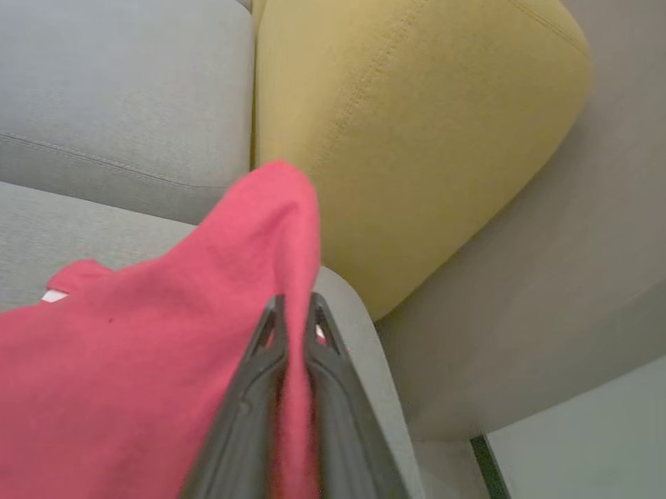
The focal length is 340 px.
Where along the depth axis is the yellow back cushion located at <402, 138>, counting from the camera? 407 millimetres.
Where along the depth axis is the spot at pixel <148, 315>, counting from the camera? 142 millimetres.
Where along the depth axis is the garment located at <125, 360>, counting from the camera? 134 millimetres.
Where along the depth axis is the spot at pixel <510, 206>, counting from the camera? 499 millimetres.
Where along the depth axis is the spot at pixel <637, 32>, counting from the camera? 396 millimetres.
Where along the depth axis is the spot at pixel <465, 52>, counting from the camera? 364 millimetres.
